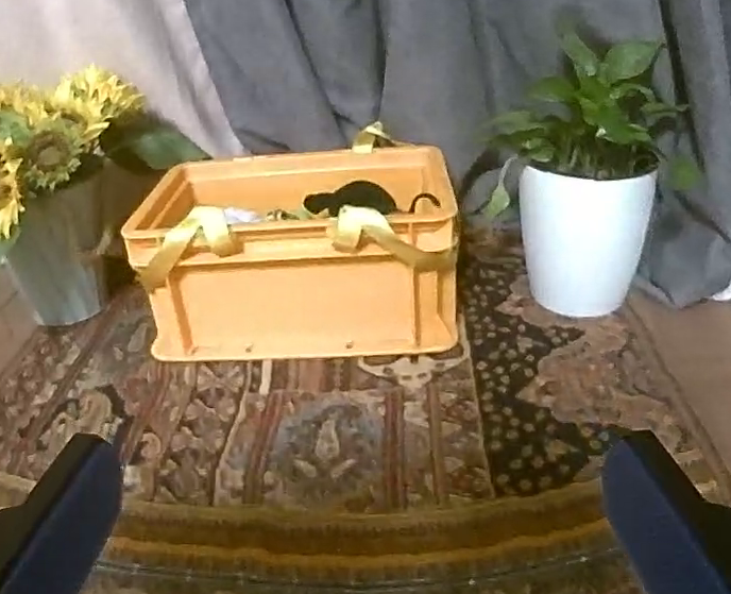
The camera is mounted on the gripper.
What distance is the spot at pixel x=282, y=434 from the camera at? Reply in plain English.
About 53.3 centimetres.
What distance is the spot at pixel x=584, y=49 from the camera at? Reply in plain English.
About 58.2 centimetres.
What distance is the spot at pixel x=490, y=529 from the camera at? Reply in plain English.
About 42.9 centimetres.
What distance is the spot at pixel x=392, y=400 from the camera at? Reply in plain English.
About 56.2 centimetres.
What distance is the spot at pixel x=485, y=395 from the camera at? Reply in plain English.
About 55.7 centimetres.
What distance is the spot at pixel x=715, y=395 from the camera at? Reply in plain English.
About 52.0 centimetres.
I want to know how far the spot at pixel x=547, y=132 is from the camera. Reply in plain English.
58.1 centimetres from the camera.
